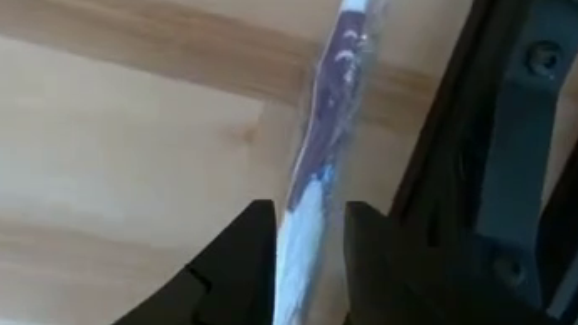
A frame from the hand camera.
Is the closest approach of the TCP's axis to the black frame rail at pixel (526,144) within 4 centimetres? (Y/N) N
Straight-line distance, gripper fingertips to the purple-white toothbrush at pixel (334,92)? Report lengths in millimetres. 56 millimetres
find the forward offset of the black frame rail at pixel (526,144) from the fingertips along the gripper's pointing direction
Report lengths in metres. 0.034 metres
